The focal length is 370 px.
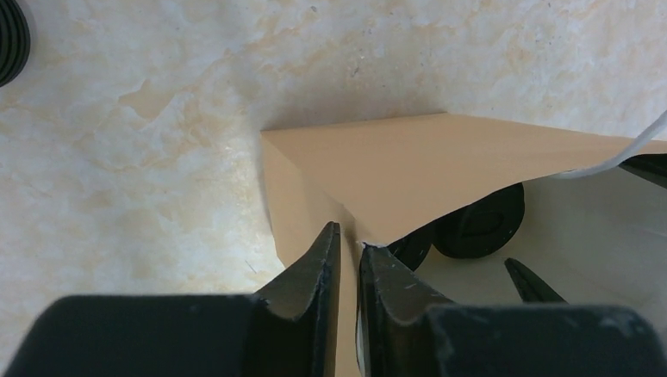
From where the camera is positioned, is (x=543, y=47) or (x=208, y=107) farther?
(x=543, y=47)

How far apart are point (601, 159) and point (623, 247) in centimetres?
9.4

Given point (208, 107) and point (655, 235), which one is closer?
point (655, 235)

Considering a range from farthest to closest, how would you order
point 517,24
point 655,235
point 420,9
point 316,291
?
point 517,24
point 420,9
point 655,235
point 316,291

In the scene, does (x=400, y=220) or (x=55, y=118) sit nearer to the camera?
(x=400, y=220)

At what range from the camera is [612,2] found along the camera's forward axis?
435 millimetres

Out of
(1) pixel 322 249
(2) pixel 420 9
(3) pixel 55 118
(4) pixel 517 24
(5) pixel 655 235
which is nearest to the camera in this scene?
(1) pixel 322 249

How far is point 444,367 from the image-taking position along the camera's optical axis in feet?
0.097

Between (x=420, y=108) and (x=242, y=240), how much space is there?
23.5 cm

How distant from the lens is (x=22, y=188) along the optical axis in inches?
12.29

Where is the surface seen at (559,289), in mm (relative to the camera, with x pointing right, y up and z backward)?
(169, -76, -271)

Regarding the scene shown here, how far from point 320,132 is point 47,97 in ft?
0.714

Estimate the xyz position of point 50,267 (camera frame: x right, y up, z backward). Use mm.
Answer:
(-250, -70, -338)

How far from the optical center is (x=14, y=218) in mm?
317

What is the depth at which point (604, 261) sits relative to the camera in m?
0.252

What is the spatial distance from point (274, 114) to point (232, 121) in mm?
39

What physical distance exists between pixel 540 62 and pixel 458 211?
0.273 meters

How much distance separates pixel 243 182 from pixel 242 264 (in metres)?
0.089

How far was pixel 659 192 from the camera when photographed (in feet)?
0.715

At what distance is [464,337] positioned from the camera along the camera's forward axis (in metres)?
0.031

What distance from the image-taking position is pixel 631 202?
0.234m

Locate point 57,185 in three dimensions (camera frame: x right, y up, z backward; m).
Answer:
(-0.231, 0.003, -0.319)

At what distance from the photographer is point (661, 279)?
219 mm
